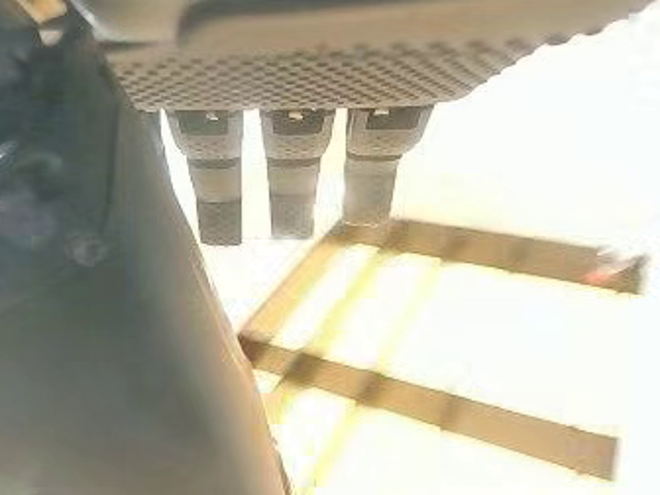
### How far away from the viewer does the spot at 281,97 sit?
~9.3 cm

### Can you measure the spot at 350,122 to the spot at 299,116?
~1.5 cm

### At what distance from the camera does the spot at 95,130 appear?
~4.4 cm

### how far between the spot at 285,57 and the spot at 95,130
~3.5 cm

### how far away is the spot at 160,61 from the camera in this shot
~6.3 cm

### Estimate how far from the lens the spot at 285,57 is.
~7.5 cm

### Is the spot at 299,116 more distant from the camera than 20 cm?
no

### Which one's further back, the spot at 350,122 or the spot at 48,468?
the spot at 350,122

